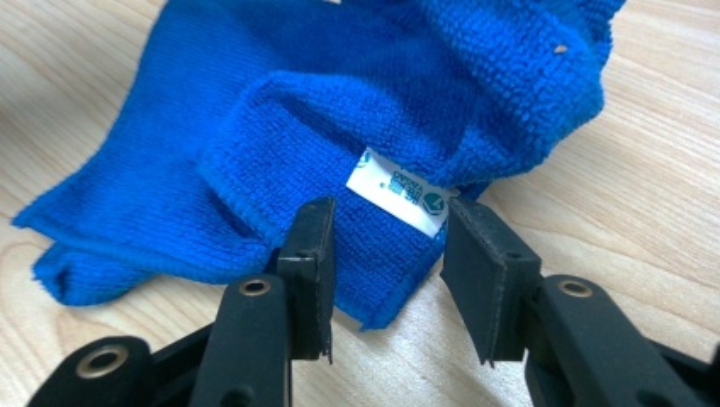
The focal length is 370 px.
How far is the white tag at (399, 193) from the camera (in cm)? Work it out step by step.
Real size ~ 1.4 cm
Edge pixels: (390, 212), (410, 173)
Size in pixels = sqrt((410 - 390)**2 + (212 - 173)**2) = 44 px
Depth = focal length * real size / size in pixels = 370 * 1.4 / 44 = 11.8 cm
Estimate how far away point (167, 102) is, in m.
0.156
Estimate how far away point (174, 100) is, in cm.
15.6
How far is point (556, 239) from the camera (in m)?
0.123
